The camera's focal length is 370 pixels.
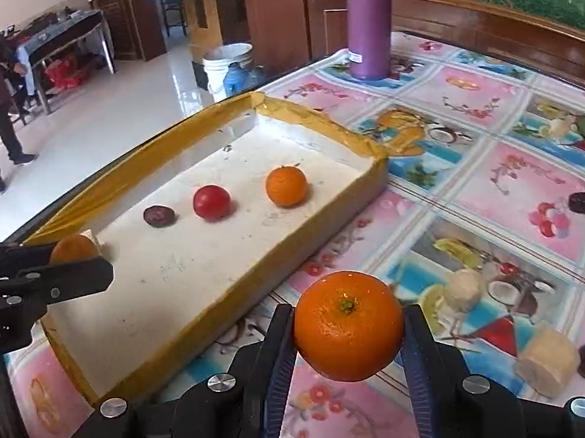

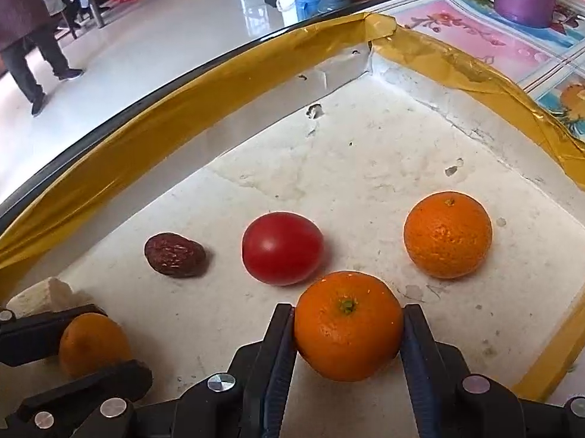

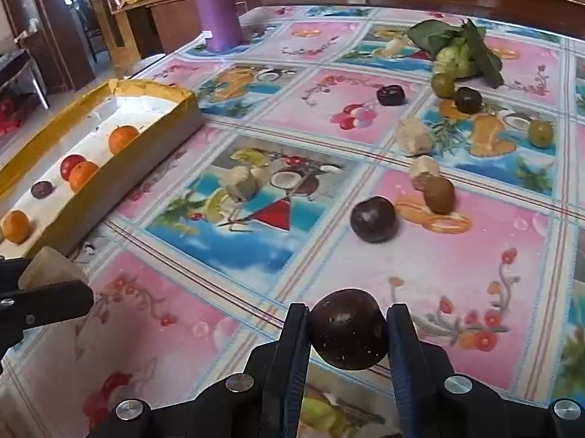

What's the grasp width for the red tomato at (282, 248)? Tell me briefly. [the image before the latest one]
Around 3.4 cm, I'd say.

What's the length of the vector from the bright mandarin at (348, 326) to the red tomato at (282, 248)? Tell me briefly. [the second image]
Roughly 4.7 cm in a straight line.

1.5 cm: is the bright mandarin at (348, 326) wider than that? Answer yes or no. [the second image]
yes

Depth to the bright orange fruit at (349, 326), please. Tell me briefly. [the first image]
Roughly 10.1 cm.

